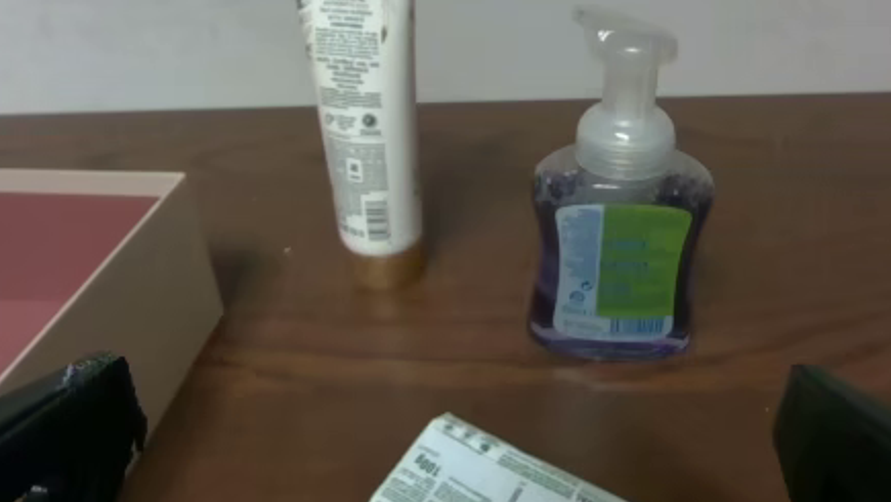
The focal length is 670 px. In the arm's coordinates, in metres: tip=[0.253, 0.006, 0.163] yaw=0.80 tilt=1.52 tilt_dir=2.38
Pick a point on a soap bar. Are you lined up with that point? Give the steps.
Soap bar: pixel (468, 492)
Going straight down, the gripper lands: below the picture
Offset right in the picture ≈ -0.006 m
Offset up in the picture ≈ 0.093 m
Picture right, in the arm's axes = (cos(yaw), sin(yaw)) = (cos(0.80), sin(0.80)) = (0.697, 0.717)
Picture up, in the arm's axes = (-sin(yaw), cos(yaw)) = (-0.717, 0.697)
Move = offset right × picture right + offset up × picture up = -0.006 × (0.697, 0.717) + 0.093 × (-0.717, 0.697) = (-0.071, 0.061) m
Target = tip + move = (0.253, 0.006) + (-0.071, 0.061) = (0.182, 0.067) m
Distance to move = √((-0.071)² + 0.061²) = 0.094 m
Lined up (within 0.02 m)? 0.094 ≥ 0.02, so no
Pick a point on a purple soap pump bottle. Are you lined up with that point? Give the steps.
Purple soap pump bottle: pixel (623, 189)
Going straight down, the gripper lands: below the picture
Offset right in the picture ≈ 0.068 m
Offset up in the picture ≈ 0.180 m
Picture right, in the arm's axes = (cos(yaw), sin(yaw)) = (cos(0.80), sin(0.80)) = (0.697, 0.717)
Picture up, in the arm's axes = (-sin(yaw), cos(yaw)) = (-0.717, 0.697)
Move = offset right × picture right + offset up × picture up = 0.068 × (0.697, 0.717) + 0.180 × (-0.717, 0.697) = (-0.082, 0.174) m
Target = tip + move = (0.253, 0.006) + (-0.082, 0.174) = (0.171, 0.180) m
Distance to move = √((-0.082)² + 0.174²) = 0.192 m
Lined up (within 0.02 m)? 0.192 ≥ 0.02, so no
